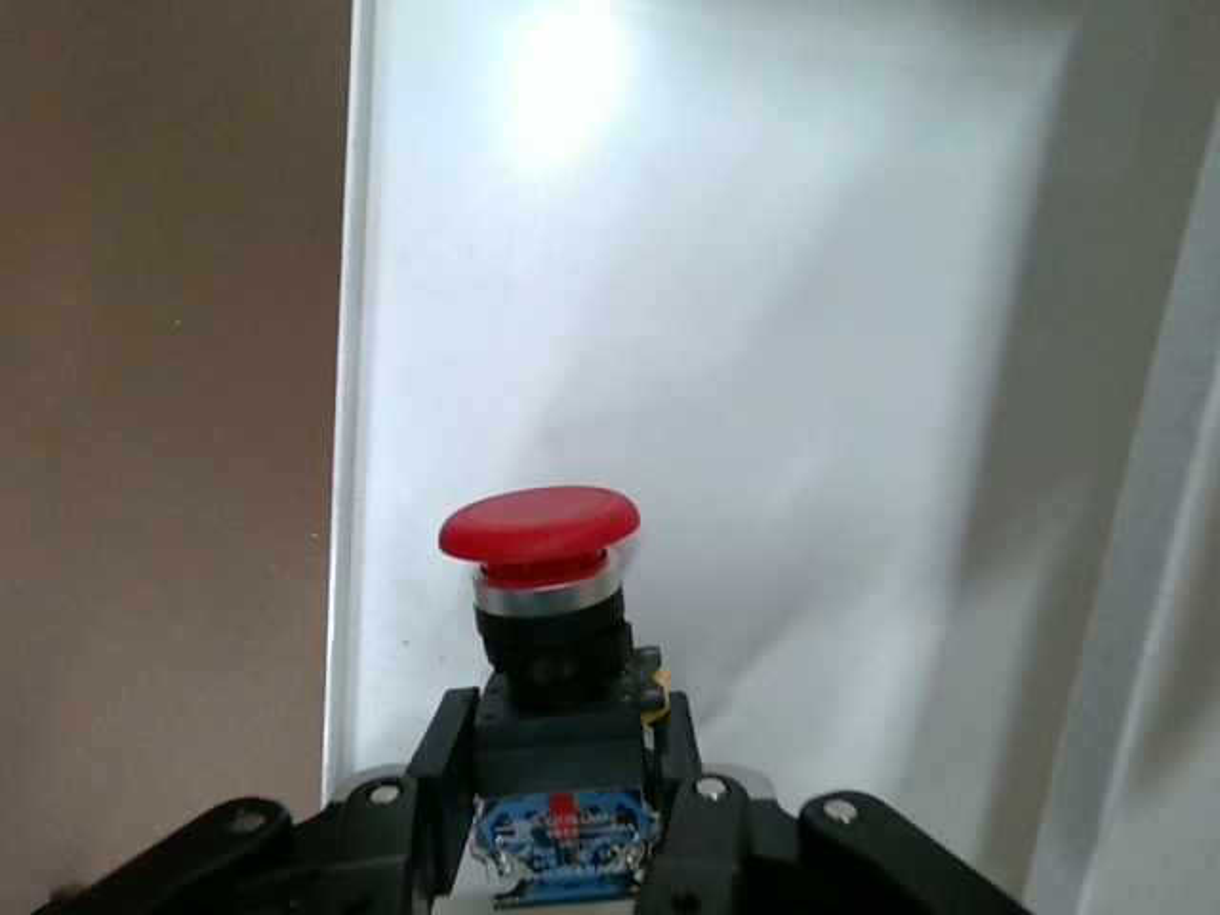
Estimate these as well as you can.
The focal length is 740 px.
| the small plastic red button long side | 1.5 inches. |
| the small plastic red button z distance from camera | 5.4 inches. |
